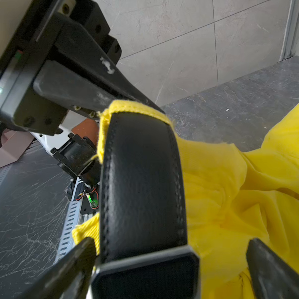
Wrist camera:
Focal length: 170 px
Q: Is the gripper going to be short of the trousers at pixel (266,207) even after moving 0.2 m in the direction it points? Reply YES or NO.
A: NO.
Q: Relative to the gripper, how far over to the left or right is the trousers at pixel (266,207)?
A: Right 0.140 m.
